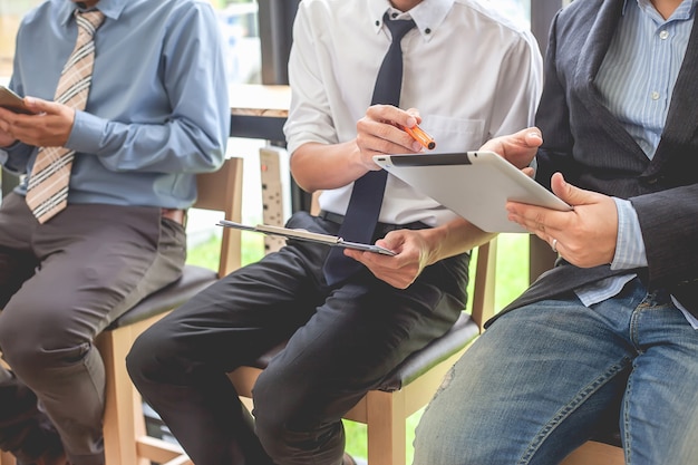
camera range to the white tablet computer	5 ft
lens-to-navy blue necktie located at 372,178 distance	6 ft
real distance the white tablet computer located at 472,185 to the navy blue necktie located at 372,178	1 ft
